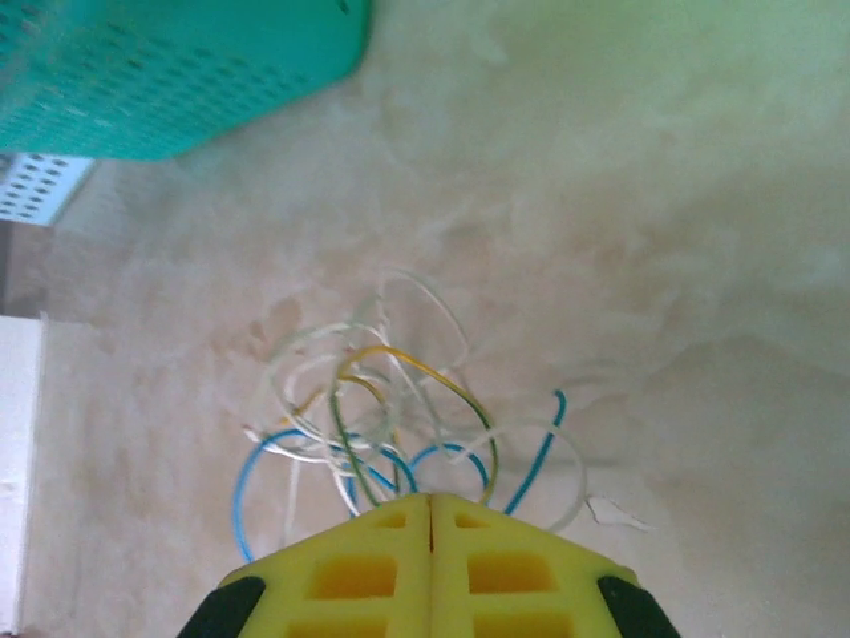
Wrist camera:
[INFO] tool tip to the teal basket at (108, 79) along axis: 140 millimeters.
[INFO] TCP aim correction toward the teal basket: 115 millimeters to the left, 71 millimeters up.
